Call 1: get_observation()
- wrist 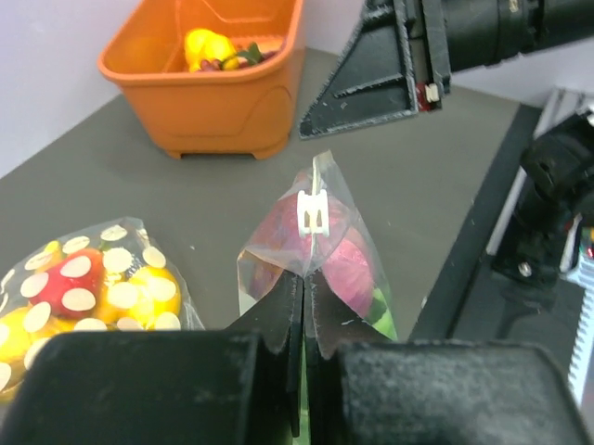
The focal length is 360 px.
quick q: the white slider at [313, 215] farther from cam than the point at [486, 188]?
No
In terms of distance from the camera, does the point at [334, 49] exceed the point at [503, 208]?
Yes
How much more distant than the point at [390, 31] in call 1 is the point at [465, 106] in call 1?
Depth difference is 0.414 metres.
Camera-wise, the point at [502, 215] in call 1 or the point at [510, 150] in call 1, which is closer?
The point at [502, 215] in call 1 is nearer.
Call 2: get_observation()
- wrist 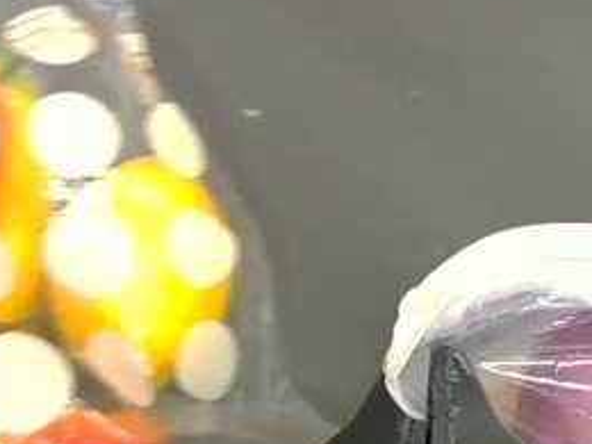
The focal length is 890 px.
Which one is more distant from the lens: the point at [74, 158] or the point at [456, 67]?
The point at [456, 67] is more distant.
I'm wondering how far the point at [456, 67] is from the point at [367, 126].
Just about 0.056 metres.
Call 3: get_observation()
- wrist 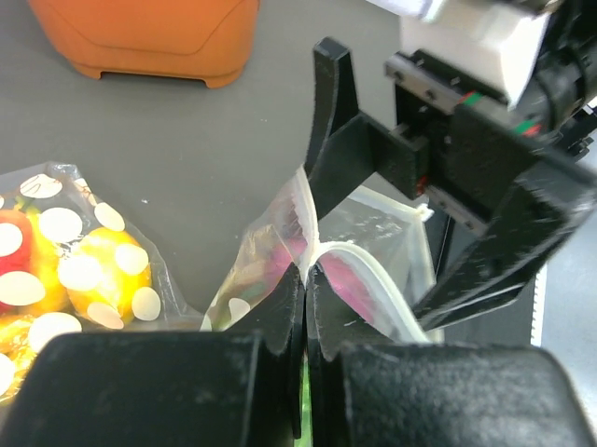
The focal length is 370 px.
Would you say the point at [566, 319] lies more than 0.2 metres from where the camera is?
Yes
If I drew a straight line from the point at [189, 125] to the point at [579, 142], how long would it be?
About 0.443 metres, straight-line.
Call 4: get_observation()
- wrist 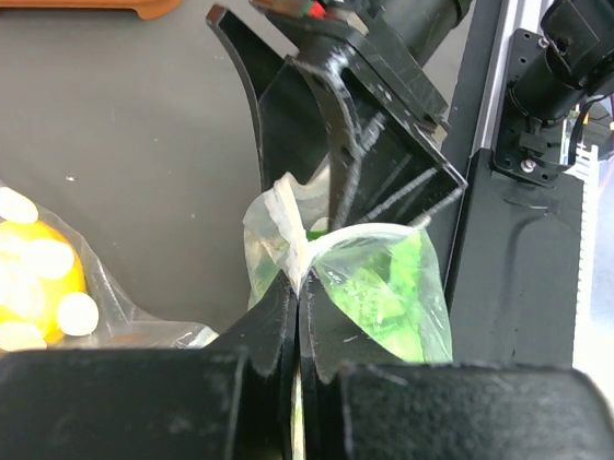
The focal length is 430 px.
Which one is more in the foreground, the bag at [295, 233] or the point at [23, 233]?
The bag at [295, 233], it seems.
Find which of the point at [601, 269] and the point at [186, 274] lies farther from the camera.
The point at [601, 269] is further away.
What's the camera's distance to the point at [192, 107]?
Around 0.393 metres.
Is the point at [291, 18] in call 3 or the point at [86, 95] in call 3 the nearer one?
Should be the point at [86, 95] in call 3.
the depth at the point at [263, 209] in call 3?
About 0.420 metres from the camera.
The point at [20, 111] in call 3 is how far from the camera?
0.412 metres or so.
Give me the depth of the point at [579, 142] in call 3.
I'd say 0.387 metres.
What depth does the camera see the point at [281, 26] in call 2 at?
It's 0.434 metres away.
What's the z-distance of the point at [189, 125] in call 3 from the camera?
Its depth is about 0.449 metres.
